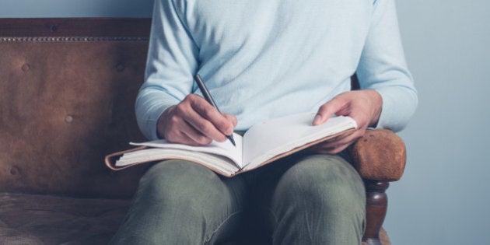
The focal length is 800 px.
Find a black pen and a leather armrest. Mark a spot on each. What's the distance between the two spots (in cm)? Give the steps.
Black pen: at (210, 99), depth ≈ 125.9 cm
Leather armrest: at (379, 155), depth ≈ 123.1 cm
Difference across the image ≈ 27.5 cm
Depth difference = 125.9 - 123.1 = 2.8 cm
Distance = sqrt(difference across the image^2 + depth difference^2) = sqrt(27.5^2 + 2.8^2) = 27.6 cm
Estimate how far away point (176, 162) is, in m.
1.20
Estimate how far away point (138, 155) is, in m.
1.19
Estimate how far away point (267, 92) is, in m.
1.41
